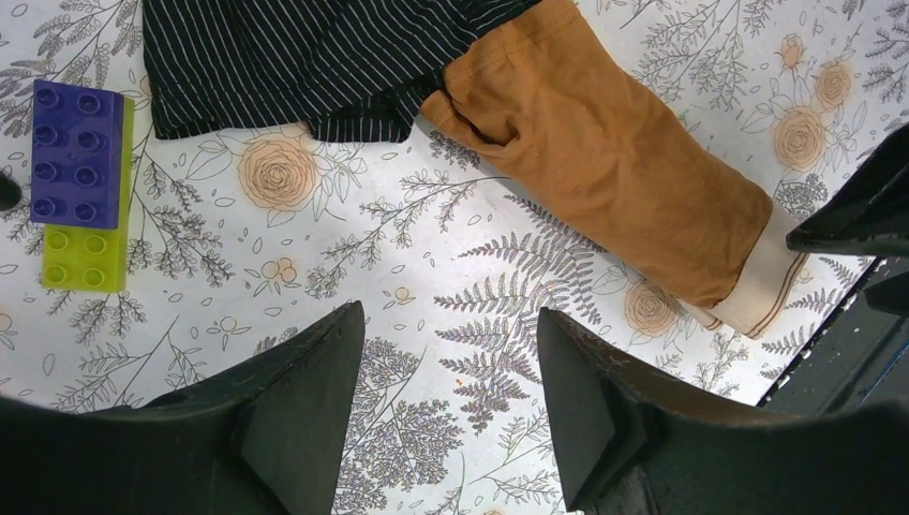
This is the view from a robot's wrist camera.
With the gripper as reference, the black garment @ [322, 64] sits to the left.
Depth-wise, along the approach, the black garment @ [322, 64] lies in front of the fingers by 134 millimetres.
